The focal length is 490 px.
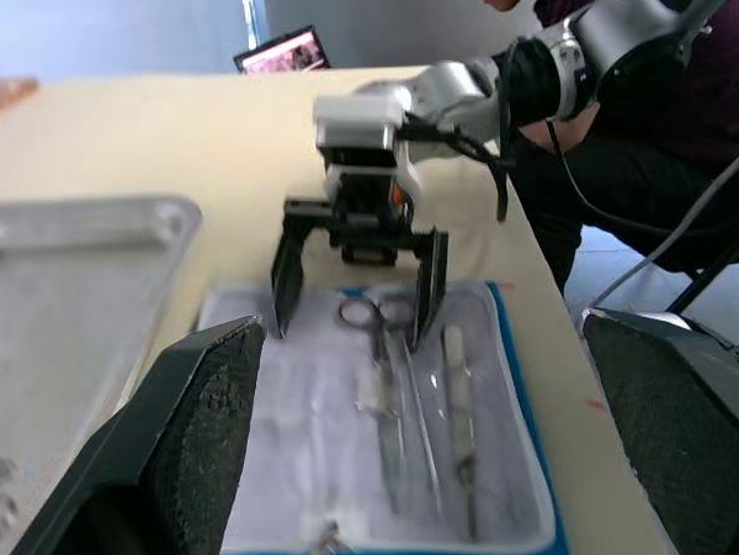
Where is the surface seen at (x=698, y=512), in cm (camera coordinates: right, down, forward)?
(4.6, 3.3, 6.7)

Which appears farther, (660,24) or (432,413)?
(660,24)

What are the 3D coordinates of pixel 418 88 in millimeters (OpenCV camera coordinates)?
(34, -132, 337)

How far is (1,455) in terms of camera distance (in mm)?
230

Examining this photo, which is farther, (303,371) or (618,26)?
(618,26)

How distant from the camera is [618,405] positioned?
8.7 cm

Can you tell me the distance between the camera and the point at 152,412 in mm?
64

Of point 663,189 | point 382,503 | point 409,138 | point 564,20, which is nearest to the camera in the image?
point 382,503

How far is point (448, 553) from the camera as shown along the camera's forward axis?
0.582 ft

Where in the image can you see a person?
[675,84]

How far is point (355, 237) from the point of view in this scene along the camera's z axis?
0.303 metres

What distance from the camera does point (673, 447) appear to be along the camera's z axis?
0.072 meters

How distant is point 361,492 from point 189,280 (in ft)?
0.602

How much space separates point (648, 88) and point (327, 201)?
0.237 meters

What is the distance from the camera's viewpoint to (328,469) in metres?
0.207

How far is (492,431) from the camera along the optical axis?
215 mm

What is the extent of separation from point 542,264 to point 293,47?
0.778 m

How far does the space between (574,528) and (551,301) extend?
137mm
